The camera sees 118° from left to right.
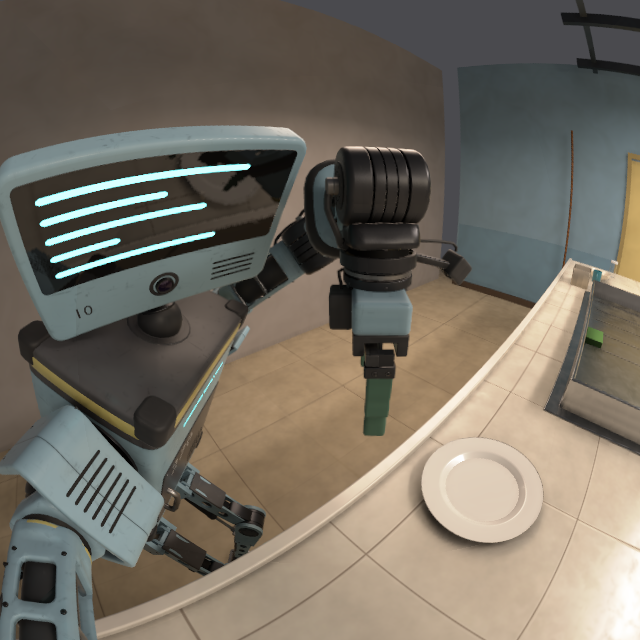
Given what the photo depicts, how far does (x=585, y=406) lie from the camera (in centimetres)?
58.1

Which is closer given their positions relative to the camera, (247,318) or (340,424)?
(340,424)

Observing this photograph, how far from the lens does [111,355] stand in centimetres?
32.9

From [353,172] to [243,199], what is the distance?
15.0cm

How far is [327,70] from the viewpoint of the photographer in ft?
7.209

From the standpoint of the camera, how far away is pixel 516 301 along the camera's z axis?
140.05 inches

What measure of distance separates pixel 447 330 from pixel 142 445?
307.9 cm

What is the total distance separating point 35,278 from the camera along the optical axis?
0.655 ft

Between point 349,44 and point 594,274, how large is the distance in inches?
117.87

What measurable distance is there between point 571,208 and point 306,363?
338.7cm

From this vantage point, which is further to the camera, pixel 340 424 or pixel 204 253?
pixel 340 424

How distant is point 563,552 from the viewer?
31.3 cm

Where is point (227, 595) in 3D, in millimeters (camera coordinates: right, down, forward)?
(-142, 422, 328)

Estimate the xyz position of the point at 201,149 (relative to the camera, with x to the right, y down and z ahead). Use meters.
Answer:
(-0.104, -0.149, 0.230)

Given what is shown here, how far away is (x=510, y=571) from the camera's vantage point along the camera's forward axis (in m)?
0.319

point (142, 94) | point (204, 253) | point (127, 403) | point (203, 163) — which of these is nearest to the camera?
point (203, 163)

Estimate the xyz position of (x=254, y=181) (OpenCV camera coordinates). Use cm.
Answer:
(-6.9, -14.6, 30.0)

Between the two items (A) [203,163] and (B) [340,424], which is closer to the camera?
(A) [203,163]

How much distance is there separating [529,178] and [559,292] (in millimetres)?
2435

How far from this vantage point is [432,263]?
277 millimetres

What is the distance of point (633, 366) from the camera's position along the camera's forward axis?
734 mm

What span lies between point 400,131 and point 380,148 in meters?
3.571

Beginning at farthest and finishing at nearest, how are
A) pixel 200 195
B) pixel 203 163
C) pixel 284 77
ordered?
pixel 284 77 > pixel 200 195 > pixel 203 163
